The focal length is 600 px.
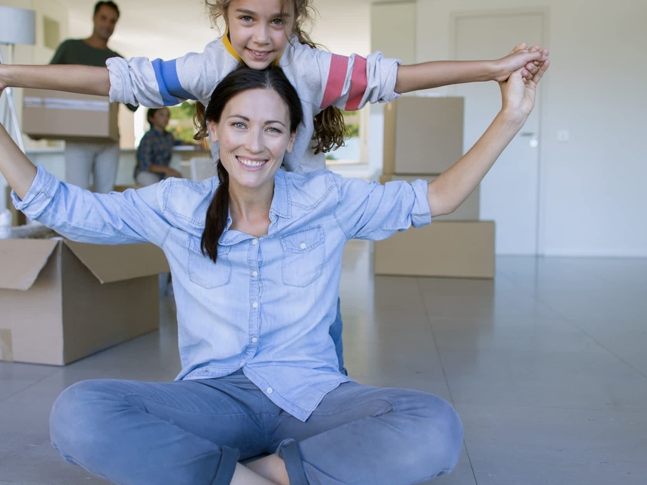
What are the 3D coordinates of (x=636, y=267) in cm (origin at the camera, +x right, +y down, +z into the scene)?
(246, 20, 481)

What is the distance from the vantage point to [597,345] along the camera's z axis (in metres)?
2.27

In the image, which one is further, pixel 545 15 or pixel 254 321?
pixel 545 15

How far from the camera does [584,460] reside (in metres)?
1.29

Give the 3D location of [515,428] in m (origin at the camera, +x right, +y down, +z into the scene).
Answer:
(0.46, 0.45, 1.47)

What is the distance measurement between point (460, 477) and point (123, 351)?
1339 millimetres

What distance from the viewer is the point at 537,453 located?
4.33 feet

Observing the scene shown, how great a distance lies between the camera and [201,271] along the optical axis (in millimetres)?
1121

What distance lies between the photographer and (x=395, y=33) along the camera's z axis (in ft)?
19.3

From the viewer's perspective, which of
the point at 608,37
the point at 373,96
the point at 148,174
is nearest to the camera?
the point at 373,96

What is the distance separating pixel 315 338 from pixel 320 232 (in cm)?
21

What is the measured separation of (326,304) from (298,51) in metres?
0.54

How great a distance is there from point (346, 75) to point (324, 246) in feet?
1.25

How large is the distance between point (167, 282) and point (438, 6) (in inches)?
154

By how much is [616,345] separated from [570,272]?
2339 millimetres

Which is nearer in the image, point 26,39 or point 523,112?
point 523,112

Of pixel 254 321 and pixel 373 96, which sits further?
pixel 373 96

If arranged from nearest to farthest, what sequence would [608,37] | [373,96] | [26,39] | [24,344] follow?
[373,96], [24,344], [26,39], [608,37]

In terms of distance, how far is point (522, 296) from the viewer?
3373 millimetres

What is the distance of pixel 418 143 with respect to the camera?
4215 millimetres

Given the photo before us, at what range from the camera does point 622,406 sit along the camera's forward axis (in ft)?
5.36

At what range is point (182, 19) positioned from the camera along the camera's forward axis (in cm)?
675

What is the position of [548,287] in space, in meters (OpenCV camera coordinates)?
(1.38, 0.27, 3.73)
